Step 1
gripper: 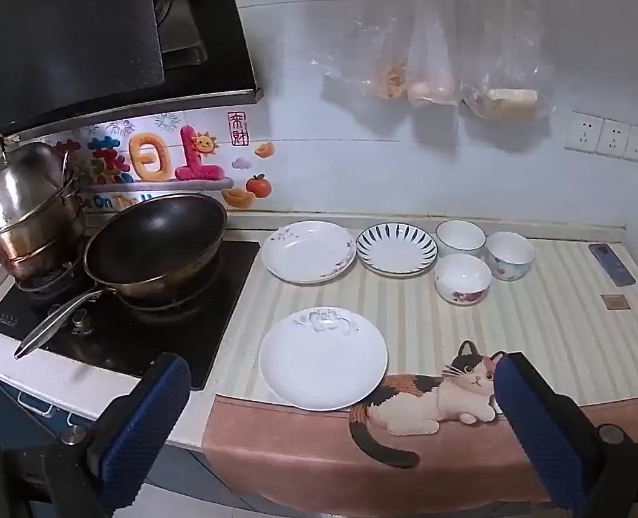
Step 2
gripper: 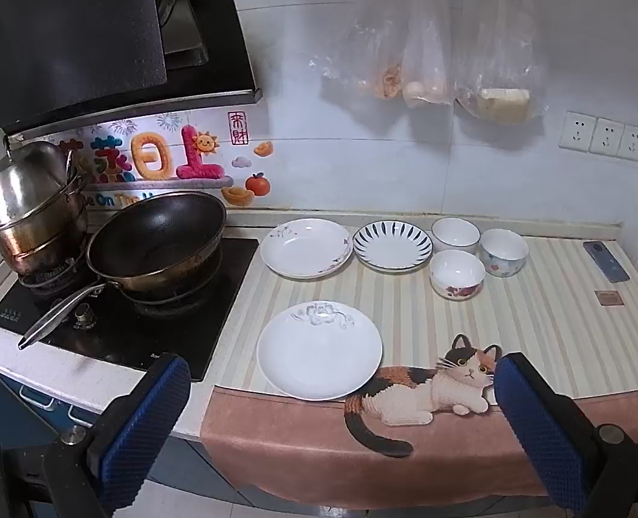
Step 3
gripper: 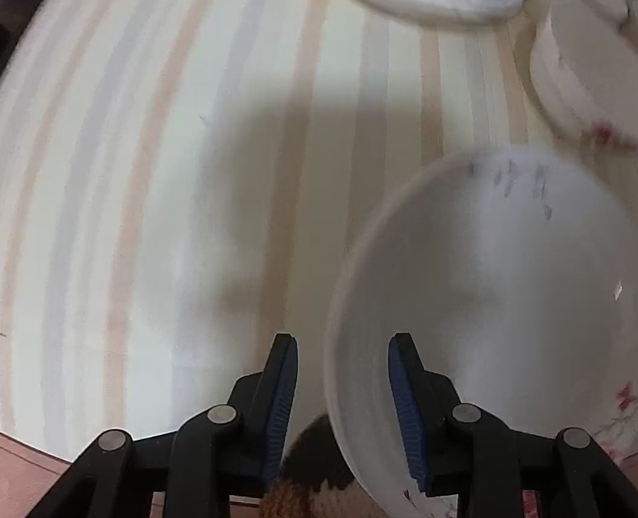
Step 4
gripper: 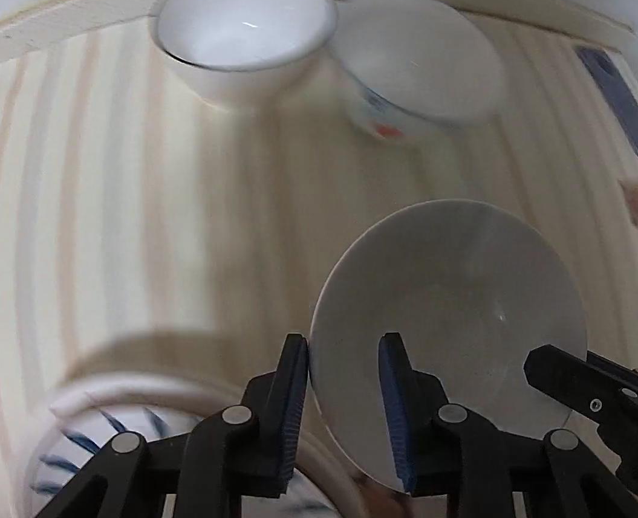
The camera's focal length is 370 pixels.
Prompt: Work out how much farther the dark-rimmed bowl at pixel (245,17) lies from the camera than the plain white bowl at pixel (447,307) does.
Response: 91 mm

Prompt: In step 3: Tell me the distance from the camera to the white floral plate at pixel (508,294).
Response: 176 mm

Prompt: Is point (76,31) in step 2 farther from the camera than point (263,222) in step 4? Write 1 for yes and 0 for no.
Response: 1

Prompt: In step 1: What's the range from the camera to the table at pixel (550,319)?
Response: 643 mm

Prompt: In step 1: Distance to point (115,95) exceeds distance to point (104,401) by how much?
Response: 108 mm

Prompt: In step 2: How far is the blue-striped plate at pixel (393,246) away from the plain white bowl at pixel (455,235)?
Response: 150 mm

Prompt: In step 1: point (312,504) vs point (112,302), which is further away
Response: Point (112,302)

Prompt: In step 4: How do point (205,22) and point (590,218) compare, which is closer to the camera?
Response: Point (205,22)

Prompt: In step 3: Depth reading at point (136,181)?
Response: 188 mm

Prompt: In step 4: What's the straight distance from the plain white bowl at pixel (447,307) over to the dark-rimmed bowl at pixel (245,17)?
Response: 248 mm

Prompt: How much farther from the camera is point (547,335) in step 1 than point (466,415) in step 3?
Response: 542 mm

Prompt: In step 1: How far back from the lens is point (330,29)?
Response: 618 mm

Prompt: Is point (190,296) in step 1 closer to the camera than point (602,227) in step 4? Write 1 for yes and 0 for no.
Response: 0

